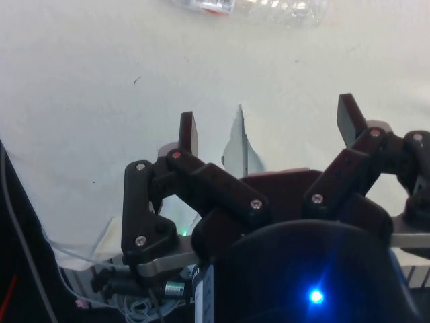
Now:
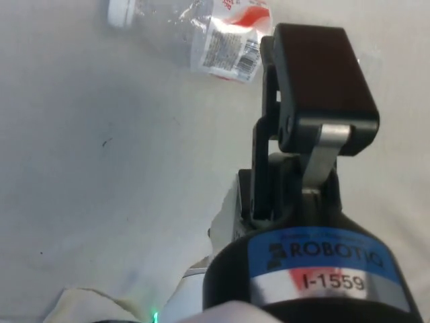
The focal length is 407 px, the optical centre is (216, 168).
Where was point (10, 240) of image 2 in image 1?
[69, 170]
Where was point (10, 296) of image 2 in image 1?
[70, 224]
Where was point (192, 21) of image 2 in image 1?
out of view
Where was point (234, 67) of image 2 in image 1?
[219, 1]
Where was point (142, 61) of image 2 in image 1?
[157, 10]
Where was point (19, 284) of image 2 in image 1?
[77, 212]
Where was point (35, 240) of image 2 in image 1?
[88, 170]
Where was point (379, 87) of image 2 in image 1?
[343, 19]
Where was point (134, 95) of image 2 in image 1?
[154, 39]
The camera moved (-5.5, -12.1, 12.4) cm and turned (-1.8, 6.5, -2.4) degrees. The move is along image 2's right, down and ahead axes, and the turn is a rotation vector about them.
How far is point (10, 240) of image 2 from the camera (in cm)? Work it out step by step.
In image 1: (69, 170)
Lens distortion: small
Corrected for the turn = (69, 170) rotated by (1.8, -6.5, 2.4) degrees = (15, 150)
Disparity in y = 150 - 240 = -90 px
Pixels from centre = 150 - 168 = -18 px
Depth = (focal length · move down - pixels from centre · move ahead) / disparity = (407 · (-12.1) - (-18) · 12.4) / (-90) = (-4924.7 - (-223.2)) / (-90) = -4701.5 / (-90) = 52.2 cm
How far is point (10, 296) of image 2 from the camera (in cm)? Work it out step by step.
In image 1: (70, 224)
Lens distortion: small
Corrected for the turn = (70, 224) rotated by (1.8, -6.5, 2.4) degrees = (14, 206)
Disparity in y = 206 - 296 = -90 px
Pixels from centre = 206 - 168 = 38 px
Depth = (focal length · move down - pixels from centre · move ahead) / disparity = (407 · (-12.1) - 38 · 12.4) / (-90) = (-4924.7 - 471.2) / (-90) = -5395.9 / (-90) = 60.0 cm
